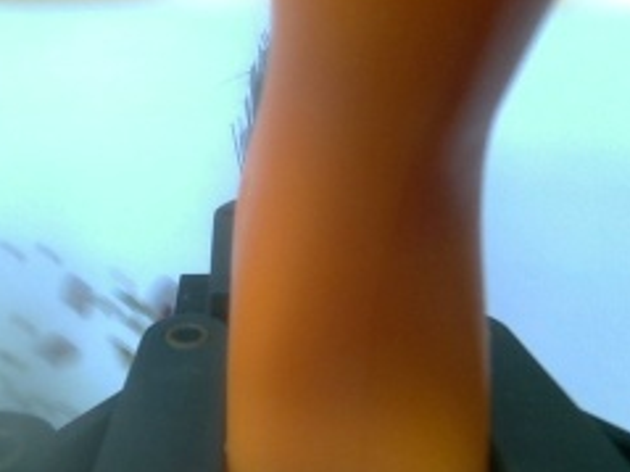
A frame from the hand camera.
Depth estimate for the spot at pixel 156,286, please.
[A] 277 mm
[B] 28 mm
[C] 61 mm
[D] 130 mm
[A] 277 mm
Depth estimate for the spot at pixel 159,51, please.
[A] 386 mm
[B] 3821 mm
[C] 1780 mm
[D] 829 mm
[A] 386 mm
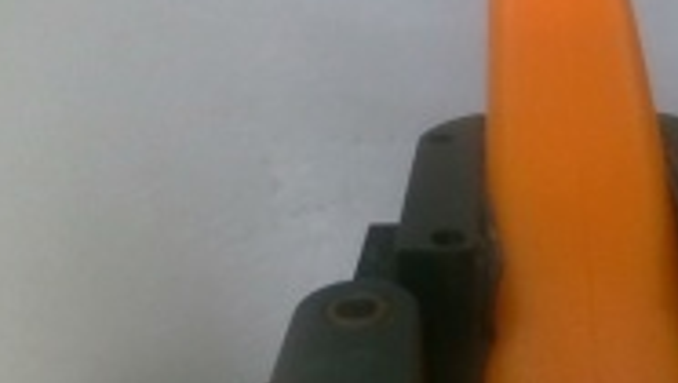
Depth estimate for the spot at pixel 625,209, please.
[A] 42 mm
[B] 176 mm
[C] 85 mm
[C] 85 mm
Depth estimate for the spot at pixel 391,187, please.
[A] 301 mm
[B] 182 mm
[B] 182 mm
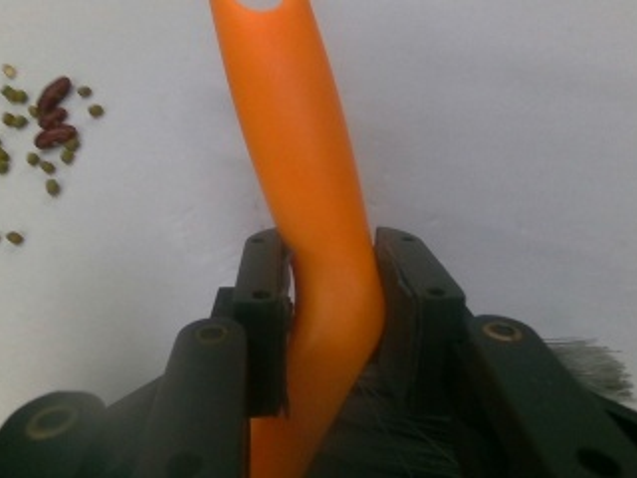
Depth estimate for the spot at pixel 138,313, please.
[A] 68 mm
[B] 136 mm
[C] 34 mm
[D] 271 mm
[B] 136 mm
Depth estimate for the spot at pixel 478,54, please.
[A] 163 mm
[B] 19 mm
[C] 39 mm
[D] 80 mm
[A] 163 mm
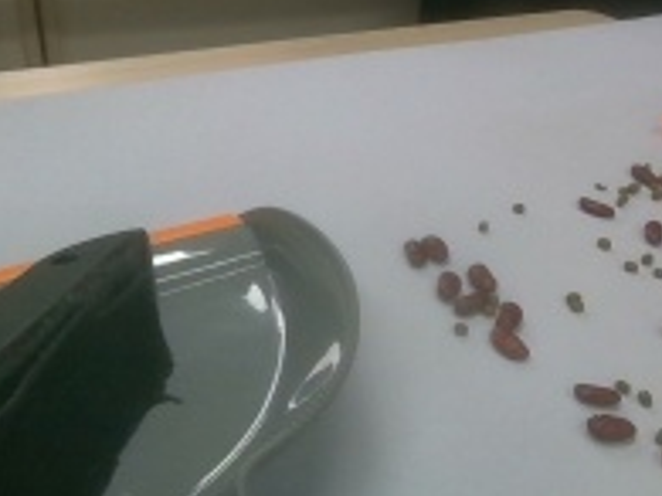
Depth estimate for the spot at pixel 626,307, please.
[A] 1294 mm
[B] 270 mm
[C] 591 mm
[B] 270 mm
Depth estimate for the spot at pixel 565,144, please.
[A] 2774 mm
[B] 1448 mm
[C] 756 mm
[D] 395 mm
[D] 395 mm
